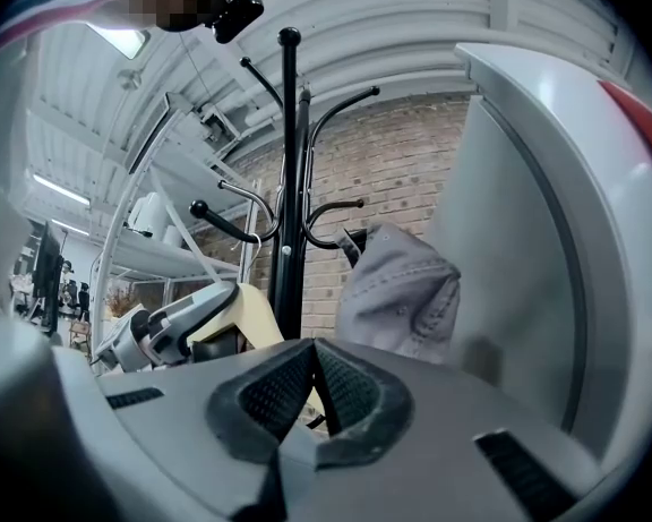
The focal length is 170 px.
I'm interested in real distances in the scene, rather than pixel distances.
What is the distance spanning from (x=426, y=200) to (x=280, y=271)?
716 mm

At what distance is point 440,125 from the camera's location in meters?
0.711

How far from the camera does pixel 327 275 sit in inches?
29.64

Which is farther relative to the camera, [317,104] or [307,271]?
[317,104]

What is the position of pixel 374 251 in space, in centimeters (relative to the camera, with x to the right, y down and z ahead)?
(4.4, -0.8, 15.4)

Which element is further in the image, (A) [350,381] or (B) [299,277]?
(B) [299,277]

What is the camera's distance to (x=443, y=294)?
13.2cm

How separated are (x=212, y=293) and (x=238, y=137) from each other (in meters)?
1.498

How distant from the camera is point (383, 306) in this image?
0.131 meters

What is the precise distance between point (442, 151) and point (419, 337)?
964 millimetres

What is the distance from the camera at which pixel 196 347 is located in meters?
0.157

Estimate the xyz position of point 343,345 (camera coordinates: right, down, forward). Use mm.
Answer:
(11, 51, 98)

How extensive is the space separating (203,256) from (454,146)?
1293 millimetres

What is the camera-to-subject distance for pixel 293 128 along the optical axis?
0.168 m

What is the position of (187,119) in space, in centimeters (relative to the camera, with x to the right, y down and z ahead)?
(-106.8, -111.7, 85.0)

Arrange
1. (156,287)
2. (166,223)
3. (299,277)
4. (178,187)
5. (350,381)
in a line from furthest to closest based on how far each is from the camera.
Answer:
(156,287) → (178,187) → (166,223) → (299,277) → (350,381)

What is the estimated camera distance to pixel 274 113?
0.918 meters

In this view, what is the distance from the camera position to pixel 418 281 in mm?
129

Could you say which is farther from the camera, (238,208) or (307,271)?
(238,208)

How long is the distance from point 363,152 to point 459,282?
0.938 meters

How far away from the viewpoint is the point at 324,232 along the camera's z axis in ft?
2.660

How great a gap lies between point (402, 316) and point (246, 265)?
83.3 cm

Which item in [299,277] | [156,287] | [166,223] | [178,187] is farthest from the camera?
[156,287]
